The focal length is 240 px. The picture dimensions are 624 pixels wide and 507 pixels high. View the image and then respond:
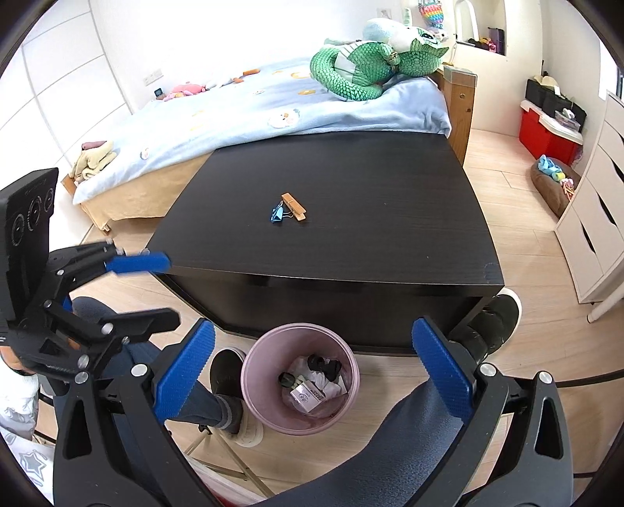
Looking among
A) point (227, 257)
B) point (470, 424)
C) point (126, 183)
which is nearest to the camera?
point (470, 424)

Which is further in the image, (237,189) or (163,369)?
(237,189)

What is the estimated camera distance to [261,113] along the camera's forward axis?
57.5cm

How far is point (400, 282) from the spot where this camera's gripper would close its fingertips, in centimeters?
16.4

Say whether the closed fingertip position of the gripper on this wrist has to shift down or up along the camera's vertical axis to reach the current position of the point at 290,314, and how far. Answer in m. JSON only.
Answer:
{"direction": "down", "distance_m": 0.083}

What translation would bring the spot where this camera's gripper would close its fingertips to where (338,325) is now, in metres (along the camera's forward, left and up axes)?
(0.328, -0.052, -0.106)

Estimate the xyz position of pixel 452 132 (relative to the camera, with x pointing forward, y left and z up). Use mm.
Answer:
(436, -325, 279)

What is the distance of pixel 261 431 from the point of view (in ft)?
1.560

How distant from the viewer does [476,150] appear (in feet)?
3.304

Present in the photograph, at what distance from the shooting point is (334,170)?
1.352 ft

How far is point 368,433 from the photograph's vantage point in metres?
0.443

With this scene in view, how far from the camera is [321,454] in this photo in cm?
42.7

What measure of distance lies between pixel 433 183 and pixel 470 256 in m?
0.151

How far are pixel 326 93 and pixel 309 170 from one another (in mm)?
453

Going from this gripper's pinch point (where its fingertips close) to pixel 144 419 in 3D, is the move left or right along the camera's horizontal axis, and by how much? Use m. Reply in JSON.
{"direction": "left", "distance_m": 0.051}

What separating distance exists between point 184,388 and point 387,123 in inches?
22.62

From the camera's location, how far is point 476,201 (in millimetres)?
309

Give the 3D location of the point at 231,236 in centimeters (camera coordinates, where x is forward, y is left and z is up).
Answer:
(35.7, 12.5, 2.5)

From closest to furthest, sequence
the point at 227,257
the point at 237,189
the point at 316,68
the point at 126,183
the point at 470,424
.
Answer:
the point at 470,424, the point at 227,257, the point at 237,189, the point at 316,68, the point at 126,183

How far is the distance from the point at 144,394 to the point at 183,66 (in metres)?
2.142

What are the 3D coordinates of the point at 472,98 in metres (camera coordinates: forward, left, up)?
(0.351, -0.350, 0.336)

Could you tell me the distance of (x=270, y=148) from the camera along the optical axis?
1.689 feet

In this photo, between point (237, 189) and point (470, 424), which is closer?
point (470, 424)

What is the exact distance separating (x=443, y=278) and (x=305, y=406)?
41.7cm

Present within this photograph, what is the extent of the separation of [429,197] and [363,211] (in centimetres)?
10.9

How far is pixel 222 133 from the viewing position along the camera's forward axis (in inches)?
22.49

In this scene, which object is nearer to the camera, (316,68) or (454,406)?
(454,406)
